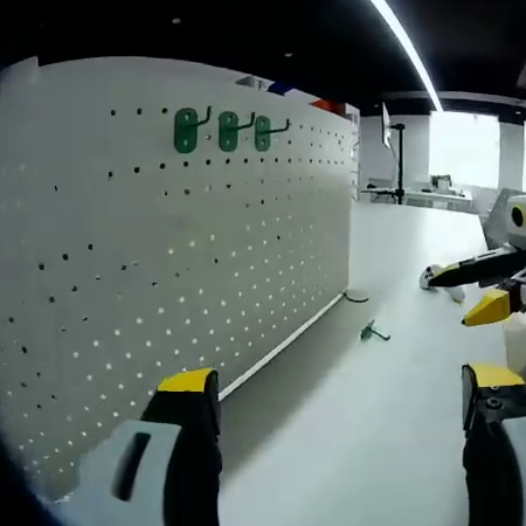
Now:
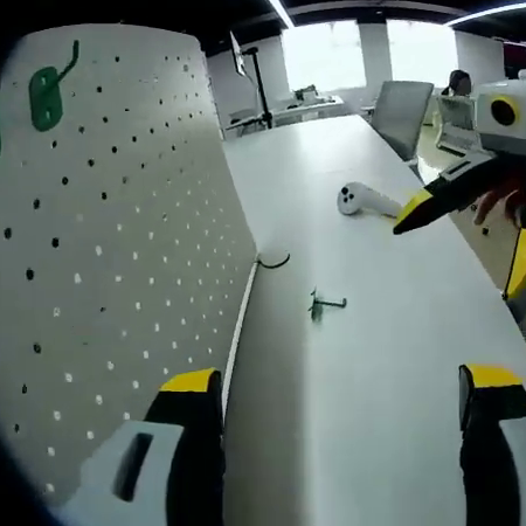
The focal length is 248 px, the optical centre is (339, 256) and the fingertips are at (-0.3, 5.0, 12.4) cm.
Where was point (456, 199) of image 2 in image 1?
[478, 275]
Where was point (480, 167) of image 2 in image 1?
[502, 257]
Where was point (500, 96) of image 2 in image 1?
[516, 204]
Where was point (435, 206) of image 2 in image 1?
[459, 275]
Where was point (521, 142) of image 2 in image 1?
out of view
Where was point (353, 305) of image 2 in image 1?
[393, 342]
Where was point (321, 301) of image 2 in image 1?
[373, 330]
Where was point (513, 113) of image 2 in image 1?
[522, 217]
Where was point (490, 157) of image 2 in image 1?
[511, 251]
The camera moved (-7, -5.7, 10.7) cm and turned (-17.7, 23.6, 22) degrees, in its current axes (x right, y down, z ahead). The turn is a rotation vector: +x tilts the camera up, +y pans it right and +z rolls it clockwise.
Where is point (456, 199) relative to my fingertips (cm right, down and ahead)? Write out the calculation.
Match in image 1: (478, 275)
Lens distortion: too large to triangulate
Depth by eye ~ 19.9 cm
Right of the camera ~ 10.5 cm
Down from the camera ~ -5.1 cm
From the fingertips = (right, down, depth) - fingertips = (10.5, -5.1, 19.9) - (-0.3, 5.0, 12.4) = (10.8, -10.1, 7.5) cm
Between the fingers? no
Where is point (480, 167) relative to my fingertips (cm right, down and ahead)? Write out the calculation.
Match in image 1: (502, 257)
Lens distortion: large, but it has little effect on this depth
Without the rotation = (502, 257) rotated by (17.7, -23.6, -22) degrees = (366, 146)
Shift in x = 366 - 480 = -114 px
Pixels from centre = 366 - 339 = 27 px
Depth = (focal length * move right - pixels from centre * move ahead) / shift = (248 * (-7) - 27 * 10.7) / (-114) = (-1736 - 288.9) / (-114) = -2024.9 / (-114) = 17.8 cm
Right of the camera ~ 12.2 cm
Down from the camera ~ -7.6 cm
From the fingertips = (right, down, depth) - fingertips = (12.2, -7.6, 17.8) - (-0.3, 5.0, 12.4) = (12.5, -12.6, 5.4) cm
Between the fingers? no
